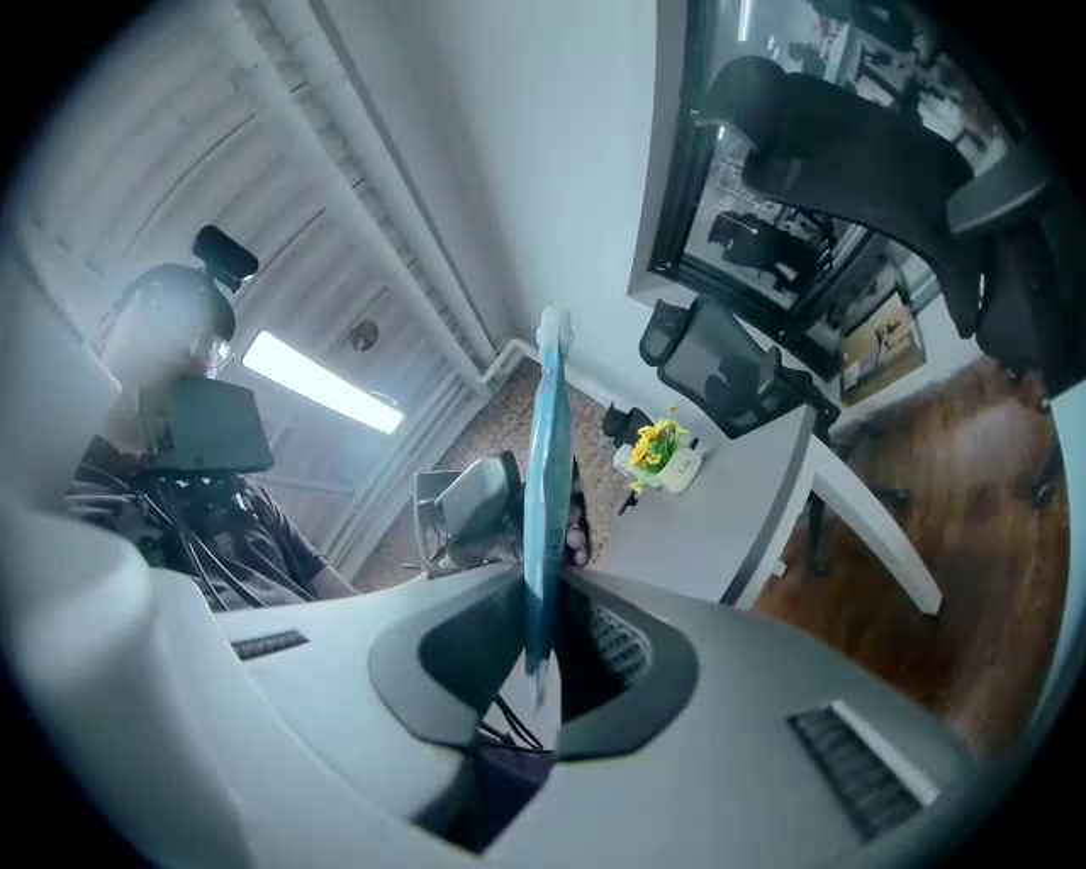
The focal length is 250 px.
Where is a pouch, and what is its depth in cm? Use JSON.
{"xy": [543, 491], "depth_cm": 8.5}
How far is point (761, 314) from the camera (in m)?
1.02
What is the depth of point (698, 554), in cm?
33.9
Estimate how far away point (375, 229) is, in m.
0.91
